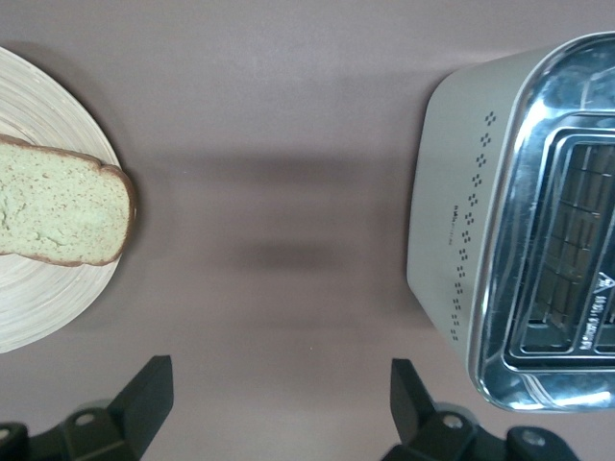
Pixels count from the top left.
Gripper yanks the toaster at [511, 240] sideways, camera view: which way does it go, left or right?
Left.
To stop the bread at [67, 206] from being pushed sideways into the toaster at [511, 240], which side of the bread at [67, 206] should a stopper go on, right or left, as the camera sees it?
Right.
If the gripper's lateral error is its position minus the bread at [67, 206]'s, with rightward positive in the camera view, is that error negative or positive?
Positive.
